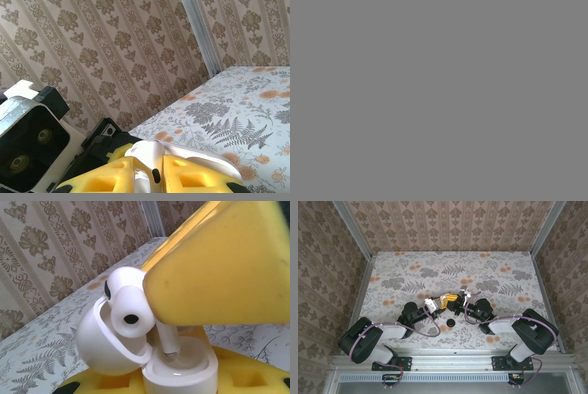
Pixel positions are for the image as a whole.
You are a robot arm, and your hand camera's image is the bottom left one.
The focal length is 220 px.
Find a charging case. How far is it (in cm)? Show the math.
Position in the image: (181, 379)
Edges: (77, 329), (216, 392)
Apparent size = sqrt((216 - 77)**2 + (392 - 329)**2) = 153 px
Physical size ~ 3.9 cm
Distance from the camera = focal length * physical size / apparent size = 220 * 3.9 / 153 = 5.6 cm
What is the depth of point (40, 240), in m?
0.531
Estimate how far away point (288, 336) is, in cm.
29.9
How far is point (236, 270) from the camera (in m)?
0.048
